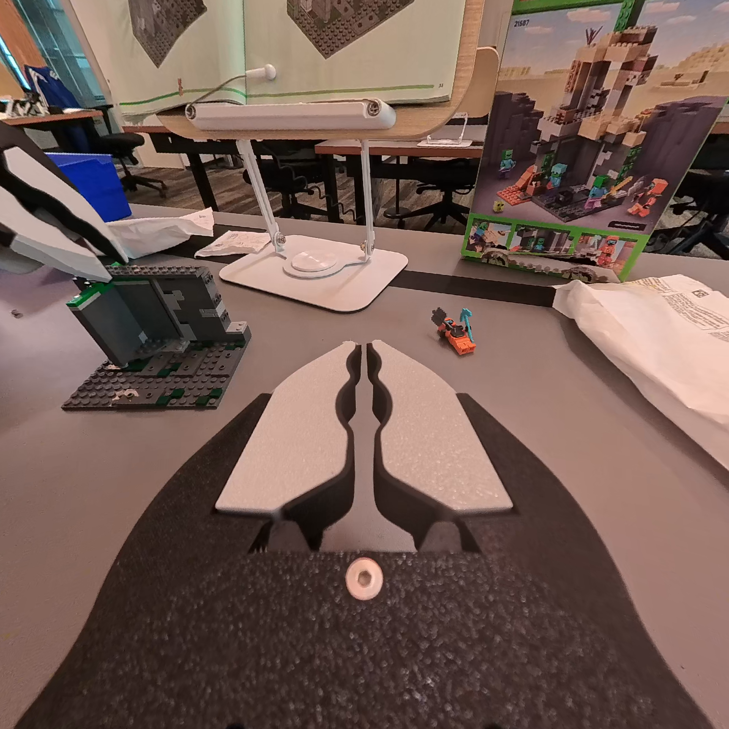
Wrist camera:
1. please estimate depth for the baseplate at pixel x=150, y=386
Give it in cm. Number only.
26.0
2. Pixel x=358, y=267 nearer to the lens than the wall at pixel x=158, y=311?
no
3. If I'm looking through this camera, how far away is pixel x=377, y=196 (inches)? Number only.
93.4
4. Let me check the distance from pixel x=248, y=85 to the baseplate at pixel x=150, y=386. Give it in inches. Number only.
11.8
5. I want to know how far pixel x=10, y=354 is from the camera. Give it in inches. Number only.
12.1
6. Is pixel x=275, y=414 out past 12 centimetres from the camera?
no
